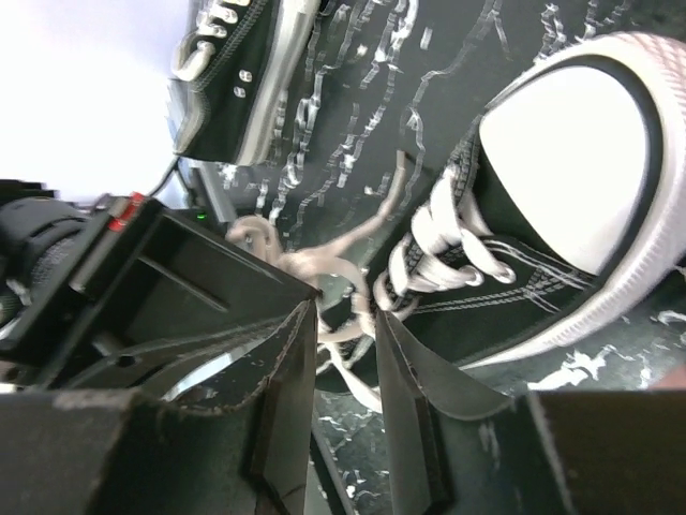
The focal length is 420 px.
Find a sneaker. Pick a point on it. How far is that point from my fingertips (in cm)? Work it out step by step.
Where the fingertips would meet: pixel (342, 316), depth ≈ 14.9 cm
Sneaker: pixel (543, 233), depth ≈ 13.8 cm
Forward = object depth − fingertip depth = 13.8 − 14.9 = -1.1 cm
Right of the fingertips ≈ 6.7 cm
Down from the fingertips ≈ -2.9 cm
Distance = √(forward² + right² + down²) = √((-1.1)² + 6.7² + (-2.9)²) = 7.4 cm
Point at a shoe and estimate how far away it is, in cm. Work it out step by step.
Pixel: (234, 64)
Opposite edges: (175, 53), (285, 90)
Span in the image = √((285 − 175)² + (90 − 53)²) = 116 px
Real span ≈ 9.0 cm
Distance = focal length × real span ÷ span in the image = 420 × 9.0 ÷ 116 = 32.6 cm
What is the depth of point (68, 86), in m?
0.65
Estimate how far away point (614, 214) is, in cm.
12.2
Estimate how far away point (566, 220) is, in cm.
13.2
